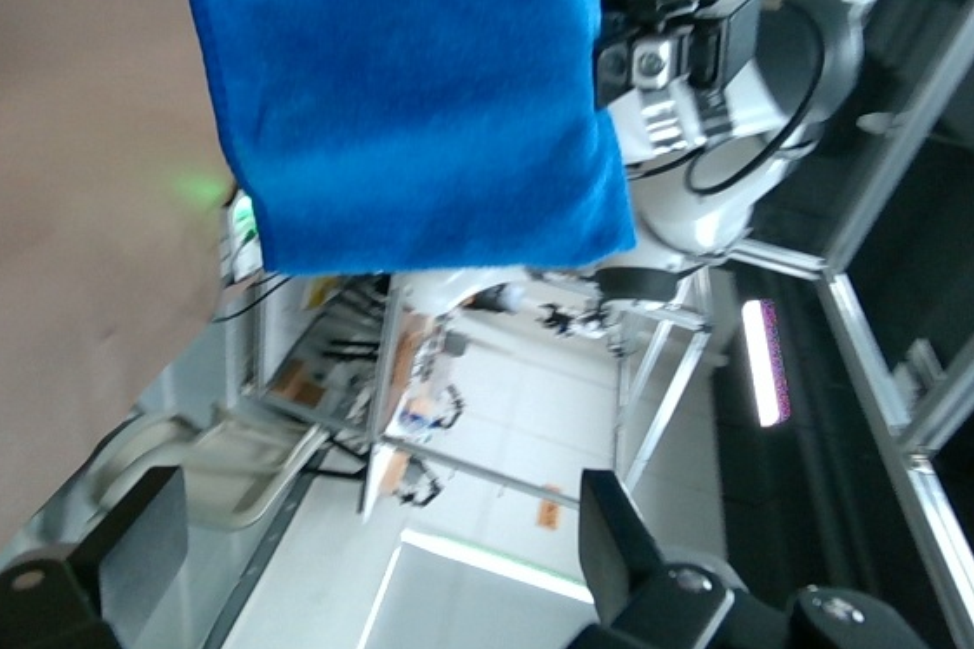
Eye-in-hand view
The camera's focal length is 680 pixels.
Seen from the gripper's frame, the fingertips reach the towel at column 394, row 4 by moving 0.000 m to the right, 0.140 m up and 0.070 m forward.
